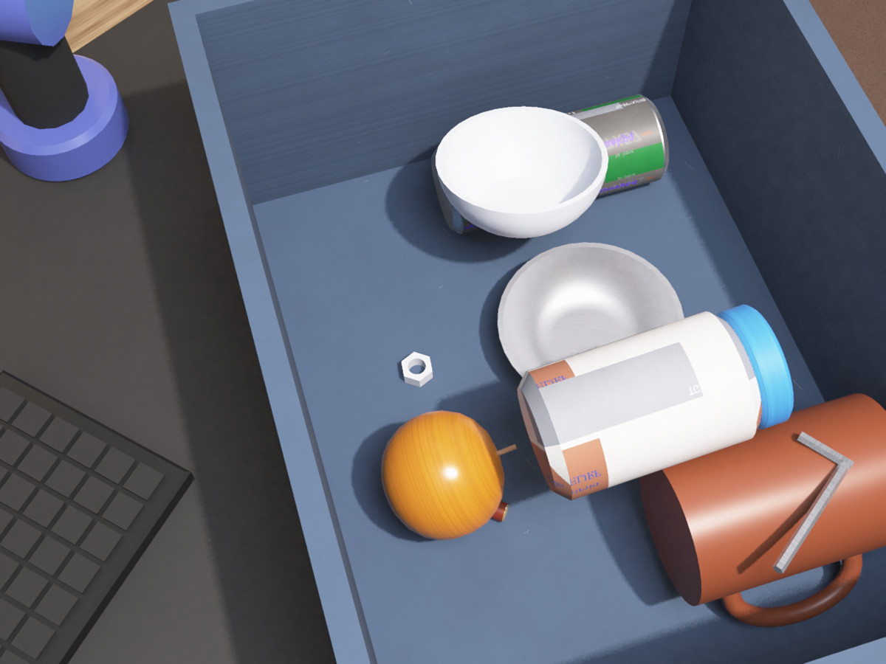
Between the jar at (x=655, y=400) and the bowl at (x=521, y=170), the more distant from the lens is the bowl.
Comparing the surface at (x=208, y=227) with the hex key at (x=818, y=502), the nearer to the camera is the hex key at (x=818, y=502).
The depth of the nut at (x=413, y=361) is 669 millimetres.
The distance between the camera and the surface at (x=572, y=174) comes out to 659 millimetres.
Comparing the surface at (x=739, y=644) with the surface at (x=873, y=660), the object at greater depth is the surface at (x=739, y=644).
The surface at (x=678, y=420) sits 513 millimetres from the camera.
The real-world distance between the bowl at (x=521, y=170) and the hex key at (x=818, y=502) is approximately 257 millimetres.
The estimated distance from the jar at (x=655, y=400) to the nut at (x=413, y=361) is 192 millimetres.
